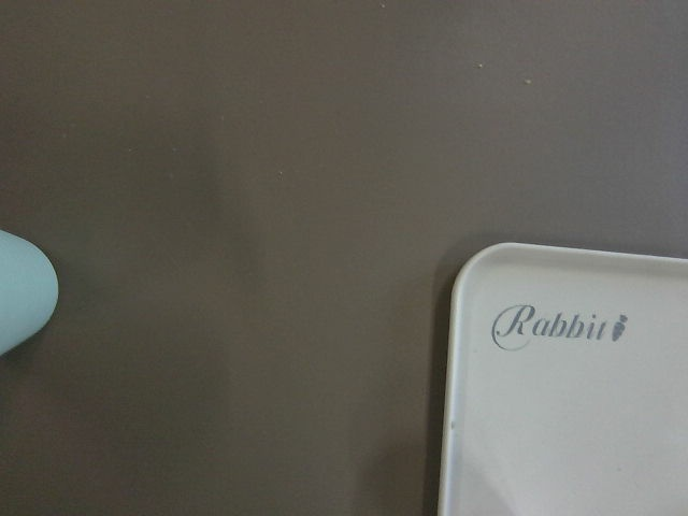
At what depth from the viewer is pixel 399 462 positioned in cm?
29.1

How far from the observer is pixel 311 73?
11.29 inches

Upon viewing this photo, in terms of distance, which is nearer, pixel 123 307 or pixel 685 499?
pixel 123 307

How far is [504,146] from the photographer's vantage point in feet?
0.99

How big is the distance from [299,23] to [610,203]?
0.22 metres

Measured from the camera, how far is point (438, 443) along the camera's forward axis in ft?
0.96

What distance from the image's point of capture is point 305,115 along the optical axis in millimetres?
286

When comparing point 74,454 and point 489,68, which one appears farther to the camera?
point 489,68

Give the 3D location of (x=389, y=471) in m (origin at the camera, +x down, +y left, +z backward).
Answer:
(0.122, -0.026, -0.290)

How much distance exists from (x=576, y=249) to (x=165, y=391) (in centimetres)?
25.1

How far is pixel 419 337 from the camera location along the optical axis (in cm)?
29.4

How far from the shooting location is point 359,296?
28.9cm

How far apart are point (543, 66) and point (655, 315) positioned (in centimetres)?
17.0

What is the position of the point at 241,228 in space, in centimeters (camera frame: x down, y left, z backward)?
(-1.8, 5.8, -28.0)

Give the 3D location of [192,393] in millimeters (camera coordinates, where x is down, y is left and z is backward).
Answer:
(73, 83, -275)

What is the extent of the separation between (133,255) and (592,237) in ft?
0.89

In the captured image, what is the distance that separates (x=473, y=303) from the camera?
296 mm

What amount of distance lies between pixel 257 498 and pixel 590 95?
1.024ft

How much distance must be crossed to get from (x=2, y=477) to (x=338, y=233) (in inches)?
8.68

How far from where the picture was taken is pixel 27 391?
0.864 feet

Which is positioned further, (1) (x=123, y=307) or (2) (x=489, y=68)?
(2) (x=489, y=68)
